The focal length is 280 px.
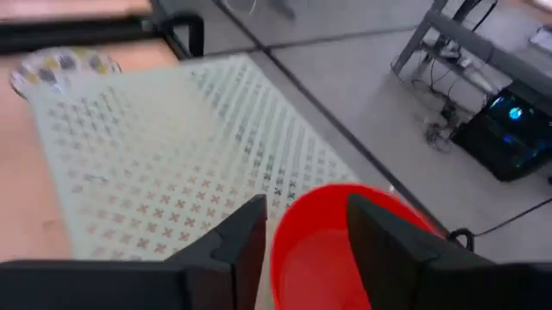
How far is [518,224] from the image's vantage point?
1.63 metres

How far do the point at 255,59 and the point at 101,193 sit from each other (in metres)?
2.07

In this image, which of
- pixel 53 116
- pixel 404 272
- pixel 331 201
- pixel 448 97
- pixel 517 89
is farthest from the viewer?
pixel 448 97

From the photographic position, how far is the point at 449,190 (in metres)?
1.68

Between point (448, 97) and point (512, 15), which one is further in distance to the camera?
point (512, 15)

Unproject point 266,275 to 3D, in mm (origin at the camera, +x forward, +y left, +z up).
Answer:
(189, 7, -80)

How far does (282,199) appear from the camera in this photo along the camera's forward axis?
0.23 meters

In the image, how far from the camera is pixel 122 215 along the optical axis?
0.616ft

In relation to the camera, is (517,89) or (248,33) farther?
(248,33)

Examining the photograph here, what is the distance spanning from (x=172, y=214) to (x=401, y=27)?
3.71 meters

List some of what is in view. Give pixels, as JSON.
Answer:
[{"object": "red mini bowl", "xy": [346, 245]}]

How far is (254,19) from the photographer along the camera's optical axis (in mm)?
2542

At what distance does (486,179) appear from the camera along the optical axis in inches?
71.81

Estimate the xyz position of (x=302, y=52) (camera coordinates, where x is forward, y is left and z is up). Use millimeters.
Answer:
(2338, -207, 873)

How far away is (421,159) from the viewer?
5.947 feet

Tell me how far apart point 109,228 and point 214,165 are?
0.283ft

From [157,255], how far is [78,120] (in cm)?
13.6

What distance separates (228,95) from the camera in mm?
290
